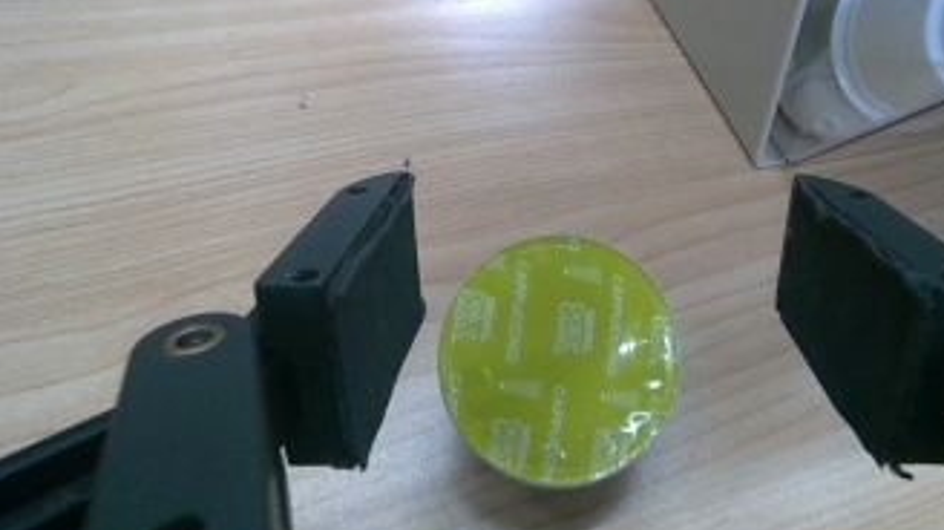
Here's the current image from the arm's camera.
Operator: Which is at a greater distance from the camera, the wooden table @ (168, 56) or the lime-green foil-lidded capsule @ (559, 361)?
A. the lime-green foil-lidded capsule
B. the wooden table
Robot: B.
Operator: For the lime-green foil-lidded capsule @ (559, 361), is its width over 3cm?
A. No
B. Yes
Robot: B.
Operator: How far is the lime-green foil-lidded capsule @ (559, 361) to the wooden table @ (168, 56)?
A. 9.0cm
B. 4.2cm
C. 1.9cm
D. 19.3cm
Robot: D.
